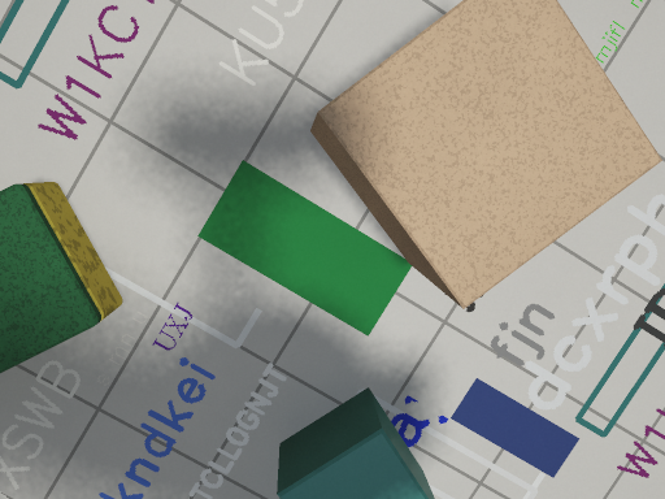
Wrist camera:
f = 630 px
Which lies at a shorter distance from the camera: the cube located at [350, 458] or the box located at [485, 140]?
The box
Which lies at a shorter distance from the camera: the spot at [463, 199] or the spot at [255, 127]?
The spot at [463, 199]
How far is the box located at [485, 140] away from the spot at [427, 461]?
17.0 cm
